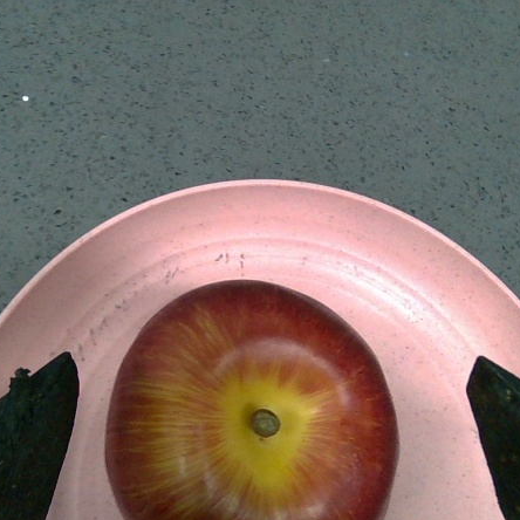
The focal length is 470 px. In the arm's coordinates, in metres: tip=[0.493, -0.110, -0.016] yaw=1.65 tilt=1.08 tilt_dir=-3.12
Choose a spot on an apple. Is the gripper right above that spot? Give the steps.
Apple: pixel (253, 426)
Spot straight below the gripper: (269, 377)
Gap right in the picture ≈ -0.003 m
Gap up in the picture ≈ -0.010 m
Picture right, in the arm's axes = (cos(yaw), sin(yaw)) = (cos(1.65), sin(1.65)) = (-0.079, 0.997)
Picture up, in the arm's axes = (-sin(yaw), cos(yaw)) = (-0.997, -0.079)
Move = gap right * picture right + gap up * picture up = -0.003 * (-0.079, 0.997) + (-0.010) * (-0.997, -0.079) = (0.010, -0.002) m
New position = tip + move = (0.493, -0.110) + (0.010, -0.002) = (0.503, -0.112) m
Distance to move = sqrt(0.010^2 + (-0.002)^2) = 0.010 m
Lined up (within 0.02 m)? 0.010 < 0.02, so yes
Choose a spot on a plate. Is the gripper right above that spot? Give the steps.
Plate: pixel (430, 309)
Spot straight below the gripper: (269, 377)
Gap right in the picture ≈ 0.081 m
Gap up in the picture ≈ 0.056 m
Picture right, in the arm's axes = (cos(yaw), sin(yaw)) = (cos(1.65), sin(1.65)) = (-0.079, 0.997)
Picture up, in the arm's axes = (-sin(yaw), cos(yaw)) = (-0.997, -0.079)
Move = gap right * picture right + gap up * picture up = 0.081 * (-0.079, 0.997) + 0.056 * (-0.997, -0.079) = (-0.062, 0.076) m
New position = tip + move = (0.493, -0.110) + (-0.062, 0.076) = (0.431, -0.034) m
Distance to move = sqrt((-0.062)^2 + 0.076^2) = 0.098 m
Lined up (within 0.02 m)? 0.098 >= 0.02, so no
